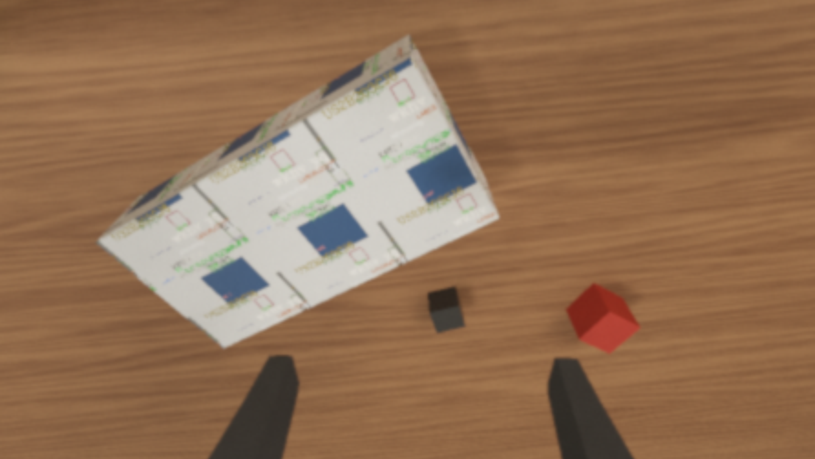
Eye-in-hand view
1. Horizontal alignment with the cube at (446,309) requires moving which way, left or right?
Right, judging by the image.
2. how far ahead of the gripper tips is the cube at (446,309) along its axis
Close to 13.1 centimetres.
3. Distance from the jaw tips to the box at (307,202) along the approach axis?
10.5 centimetres ahead.
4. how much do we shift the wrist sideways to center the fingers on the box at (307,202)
Something like 5.7 centimetres to the left.
